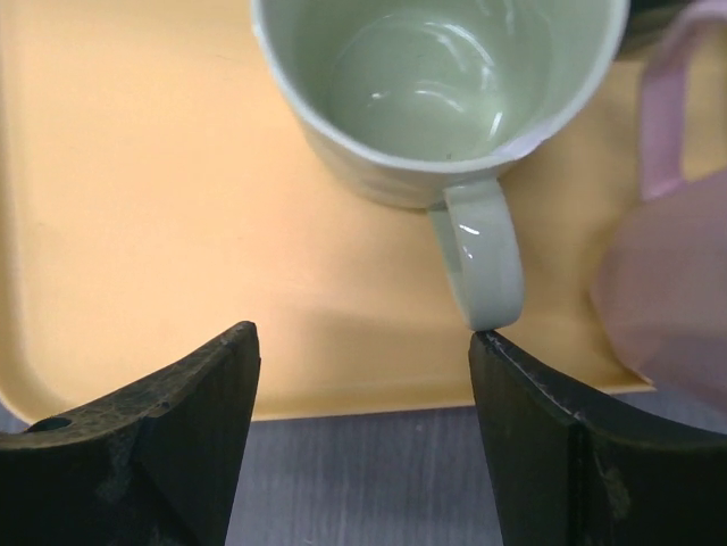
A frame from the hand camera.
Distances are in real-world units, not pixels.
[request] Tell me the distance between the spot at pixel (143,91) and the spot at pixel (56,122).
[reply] They're about 0.04m apart.
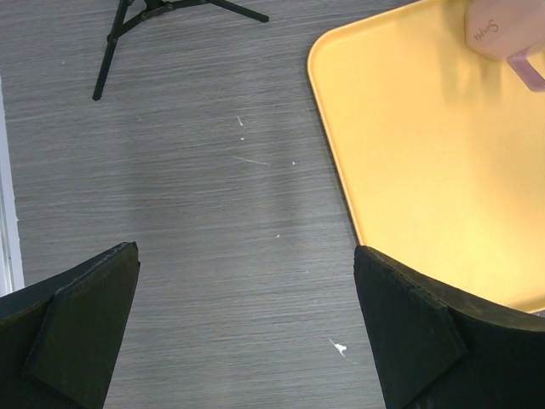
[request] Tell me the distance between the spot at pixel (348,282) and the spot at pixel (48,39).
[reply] They're about 0.39m apart.
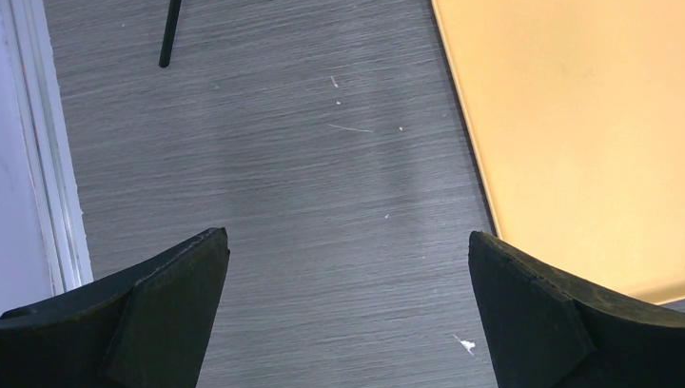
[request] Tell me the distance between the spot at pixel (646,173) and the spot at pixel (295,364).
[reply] They're about 0.33m apart.
